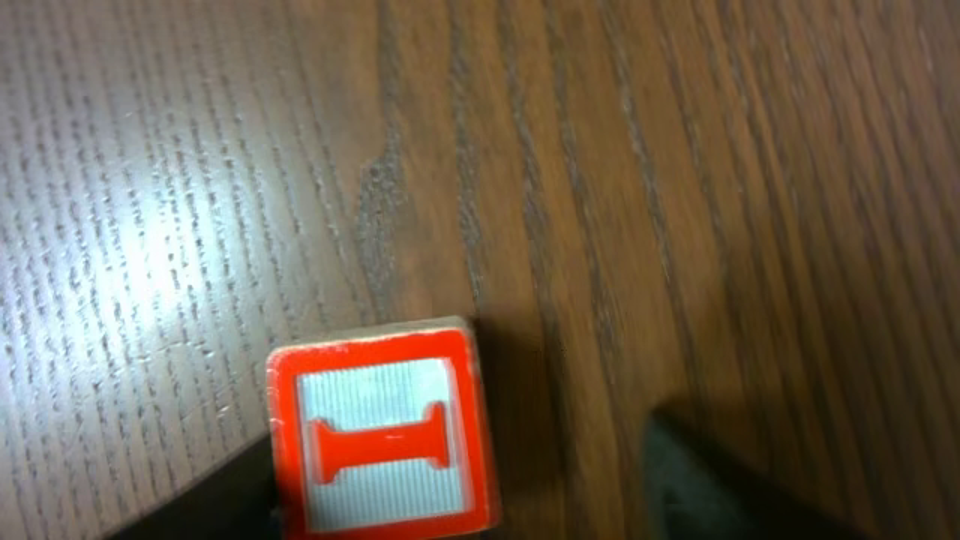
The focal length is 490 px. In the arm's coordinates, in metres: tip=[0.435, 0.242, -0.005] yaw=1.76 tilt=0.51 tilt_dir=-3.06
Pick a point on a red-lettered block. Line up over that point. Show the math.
Red-lettered block: at (378, 414)
Where the gripper would land: (474, 446)
Offset right in the picture ≈ -0.015 m
Offset up in the picture ≈ 0.012 m
Picture right, in the arm's axes = (cos(yaw), sin(yaw)) = (cos(1.76), sin(1.76)) = (-0.188, 0.982)
Picture up, in the arm's axes = (-sin(yaw), cos(yaw)) = (-0.982, -0.188)
Move = offset right × picture right + offset up × picture up = -0.015 × (-0.188, 0.982) + 0.012 × (-0.982, -0.188) = (-0.009, -0.017) m
New position = tip + move = (0.435, 0.242) + (-0.009, -0.017) = (0.426, 0.225) m
Length of the move = √((-0.009)² + (-0.017)²) = 0.019 m
Lined up before the move (within 0.02 m)? 0.019 < 0.02, so yes
